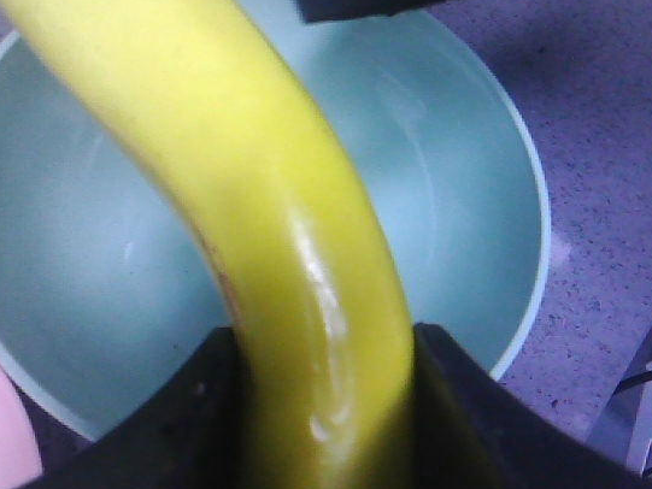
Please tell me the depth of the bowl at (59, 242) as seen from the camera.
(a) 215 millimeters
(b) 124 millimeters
a
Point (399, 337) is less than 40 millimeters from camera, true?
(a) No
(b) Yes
a
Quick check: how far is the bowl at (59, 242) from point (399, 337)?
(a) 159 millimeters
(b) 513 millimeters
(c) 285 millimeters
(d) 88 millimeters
a
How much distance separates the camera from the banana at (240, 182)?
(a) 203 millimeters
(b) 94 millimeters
b
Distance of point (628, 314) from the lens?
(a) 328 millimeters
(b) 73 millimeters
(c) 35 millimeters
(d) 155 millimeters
a
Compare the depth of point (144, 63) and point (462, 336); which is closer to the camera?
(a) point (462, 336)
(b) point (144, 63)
b
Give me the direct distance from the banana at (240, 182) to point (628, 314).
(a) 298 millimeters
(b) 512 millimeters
a
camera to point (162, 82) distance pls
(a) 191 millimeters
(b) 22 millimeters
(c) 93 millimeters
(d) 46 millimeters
c
